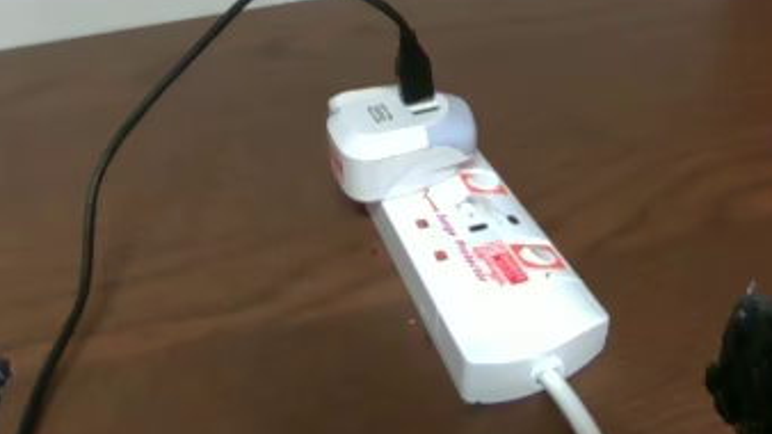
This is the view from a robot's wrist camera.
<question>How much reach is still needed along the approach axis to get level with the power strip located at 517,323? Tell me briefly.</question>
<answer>Around 156 mm forward.</answer>
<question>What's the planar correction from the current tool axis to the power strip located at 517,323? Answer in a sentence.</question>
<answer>Shift 75 mm right and 120 mm down.</answer>
